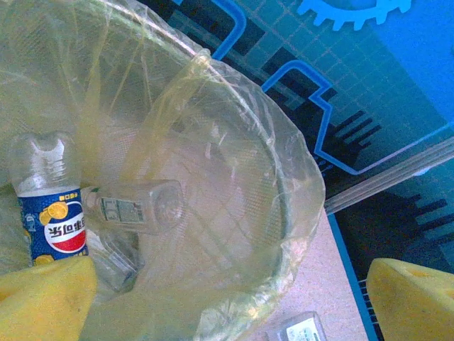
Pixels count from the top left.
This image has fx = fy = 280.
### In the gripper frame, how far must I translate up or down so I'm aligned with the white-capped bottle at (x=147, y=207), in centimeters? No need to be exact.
down: 10

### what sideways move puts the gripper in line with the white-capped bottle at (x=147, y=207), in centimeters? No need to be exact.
left: 9

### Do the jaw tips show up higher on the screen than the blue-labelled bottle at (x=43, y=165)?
no

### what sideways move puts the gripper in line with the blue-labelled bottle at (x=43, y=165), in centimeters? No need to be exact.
left: 19

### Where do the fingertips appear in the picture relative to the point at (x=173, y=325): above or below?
above

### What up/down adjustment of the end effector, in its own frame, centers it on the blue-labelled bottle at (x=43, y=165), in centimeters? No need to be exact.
down: 5

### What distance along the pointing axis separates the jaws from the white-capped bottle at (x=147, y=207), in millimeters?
183

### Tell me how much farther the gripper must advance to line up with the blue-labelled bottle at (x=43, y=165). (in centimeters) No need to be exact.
17

